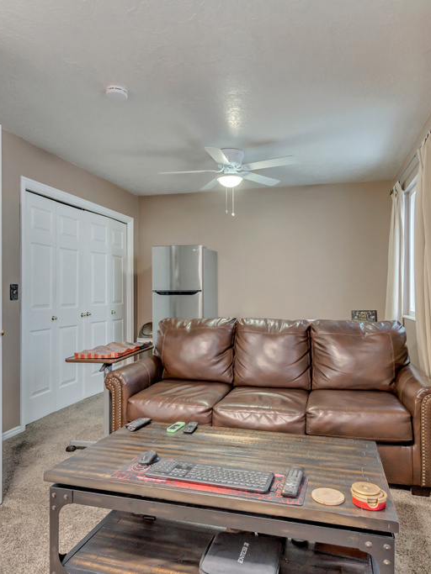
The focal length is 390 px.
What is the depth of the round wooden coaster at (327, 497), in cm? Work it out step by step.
Edges: (311, 494), (344, 499)
Physical size across the line of sight ≈ 11.0 cm
Apparent size = sqrt((344 - 311)^2 + (499 - 494)^2) = 33 px
Depth = focal length * physical size / apparent size = 390 * 11.0 / 33 = 130.0 cm
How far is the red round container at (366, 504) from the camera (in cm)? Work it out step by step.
Edges: (352, 502), (386, 505)
Physical size across the line of sight ≈ 10.3 cm
Apparent size = sqrt((386 - 352)^2 + (505 - 502)^2) = 34 px
Depth = focal length * physical size / apparent size = 390 * 10.3 / 34 = 118.1 cm
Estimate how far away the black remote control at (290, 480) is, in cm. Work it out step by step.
Edges: (298, 466), (287, 497)
Physical size across the line of sight ≈ 11.3 cm
Apparent size = sqrt((298 - 287)^2 + (497 - 466)^2) = 33 px
Depth = focal length * physical size / apparent size = 390 * 11.3 / 33 = 133.5 cm
